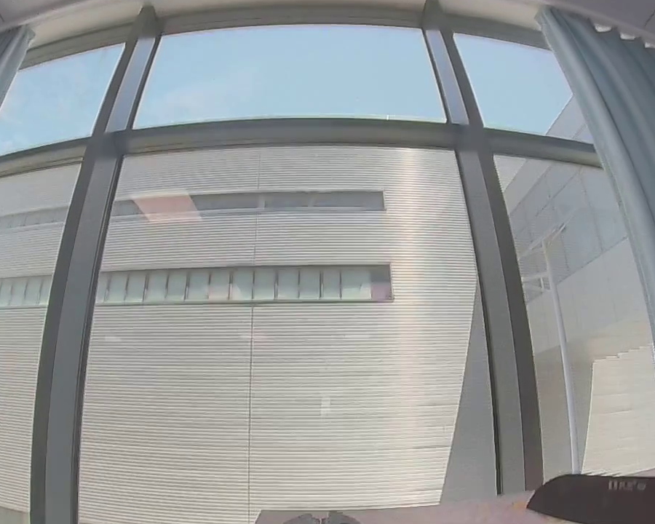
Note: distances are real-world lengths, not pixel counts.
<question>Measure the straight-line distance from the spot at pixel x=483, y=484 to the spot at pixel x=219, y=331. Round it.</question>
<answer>1.0 m.</answer>
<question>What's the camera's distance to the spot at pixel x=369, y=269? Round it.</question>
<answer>1.3 m.</answer>
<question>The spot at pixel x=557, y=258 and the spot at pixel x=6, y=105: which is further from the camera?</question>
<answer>The spot at pixel x=6, y=105.</answer>
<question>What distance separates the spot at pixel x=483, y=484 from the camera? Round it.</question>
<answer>1.0 m.</answer>
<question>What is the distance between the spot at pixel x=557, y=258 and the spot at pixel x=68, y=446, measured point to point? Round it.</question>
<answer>1.9 m.</answer>
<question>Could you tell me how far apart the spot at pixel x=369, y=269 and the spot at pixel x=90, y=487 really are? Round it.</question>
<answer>1.2 m.</answer>
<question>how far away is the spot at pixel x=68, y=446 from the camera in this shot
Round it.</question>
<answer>1.0 m.</answer>
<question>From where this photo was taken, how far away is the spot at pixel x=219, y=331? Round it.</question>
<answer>1.2 m.</answer>
